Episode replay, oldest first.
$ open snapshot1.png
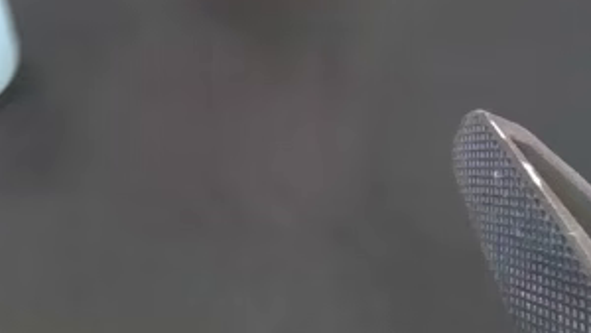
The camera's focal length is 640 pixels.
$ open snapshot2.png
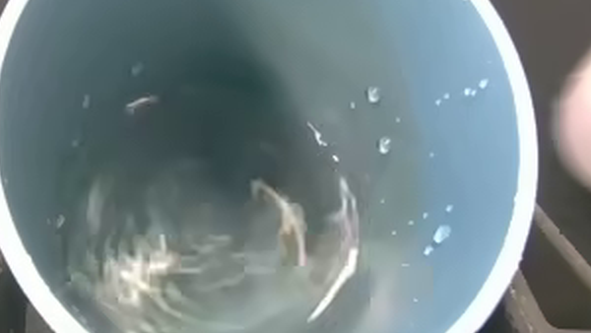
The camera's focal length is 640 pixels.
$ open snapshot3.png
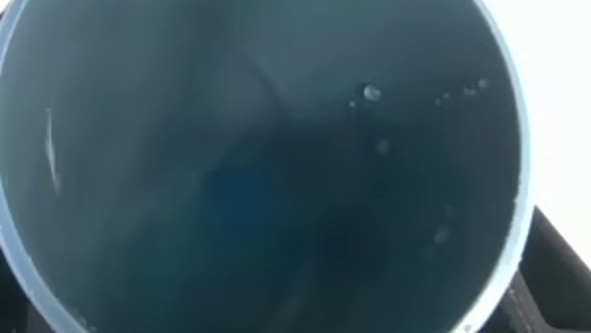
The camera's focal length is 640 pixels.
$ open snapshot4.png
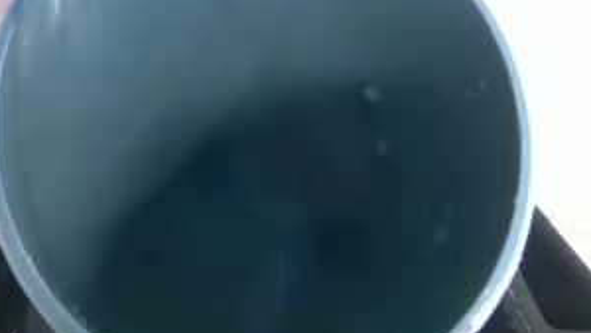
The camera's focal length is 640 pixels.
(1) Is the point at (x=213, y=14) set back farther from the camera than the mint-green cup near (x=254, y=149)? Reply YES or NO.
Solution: NO
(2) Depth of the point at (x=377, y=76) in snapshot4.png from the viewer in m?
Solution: approximately 0.109m
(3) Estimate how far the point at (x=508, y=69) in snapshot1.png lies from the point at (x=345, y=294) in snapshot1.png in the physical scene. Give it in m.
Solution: approximately 0.196m
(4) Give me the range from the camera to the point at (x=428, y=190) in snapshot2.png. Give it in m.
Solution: approximately 0.114m
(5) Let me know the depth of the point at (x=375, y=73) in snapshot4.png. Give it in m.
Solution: approximately 0.109m
